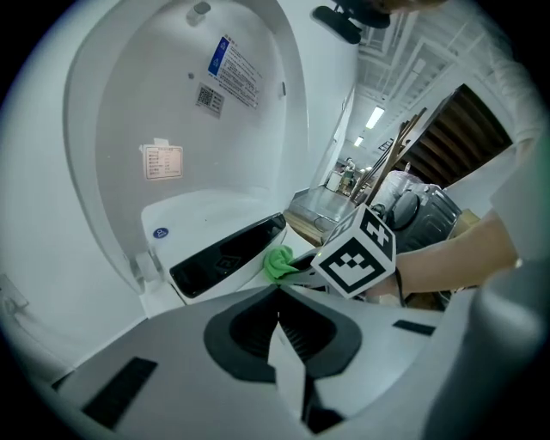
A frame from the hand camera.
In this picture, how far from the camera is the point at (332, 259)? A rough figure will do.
around 125mm

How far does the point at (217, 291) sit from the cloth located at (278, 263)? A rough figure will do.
around 117mm

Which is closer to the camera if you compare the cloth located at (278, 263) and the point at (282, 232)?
the cloth located at (278, 263)

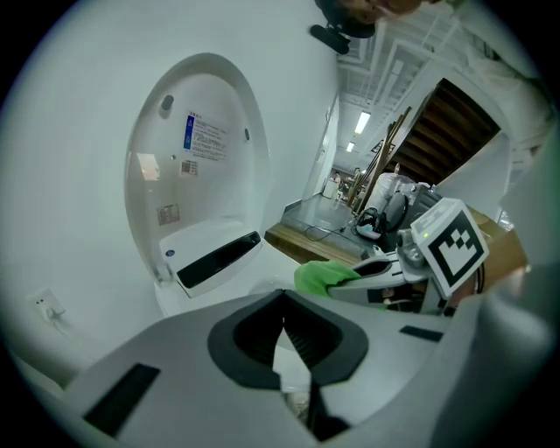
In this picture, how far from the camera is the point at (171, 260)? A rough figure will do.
around 236mm

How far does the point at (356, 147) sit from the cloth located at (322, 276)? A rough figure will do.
around 4979mm

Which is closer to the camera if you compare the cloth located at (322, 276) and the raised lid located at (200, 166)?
the cloth

